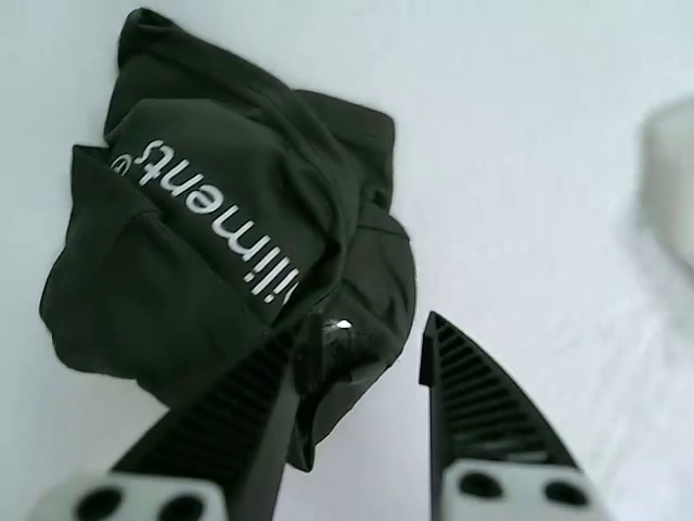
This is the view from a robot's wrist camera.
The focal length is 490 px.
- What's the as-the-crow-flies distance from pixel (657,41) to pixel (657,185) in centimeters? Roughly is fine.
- 6 centimetres
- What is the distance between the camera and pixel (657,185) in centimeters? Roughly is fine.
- 20 centimetres
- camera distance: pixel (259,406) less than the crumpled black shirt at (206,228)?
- Yes
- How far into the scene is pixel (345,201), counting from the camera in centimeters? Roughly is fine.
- 21 centimetres
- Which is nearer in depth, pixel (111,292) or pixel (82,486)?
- Pixel (82,486)
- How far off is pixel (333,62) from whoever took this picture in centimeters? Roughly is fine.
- 23 centimetres
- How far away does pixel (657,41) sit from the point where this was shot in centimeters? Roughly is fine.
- 20 centimetres
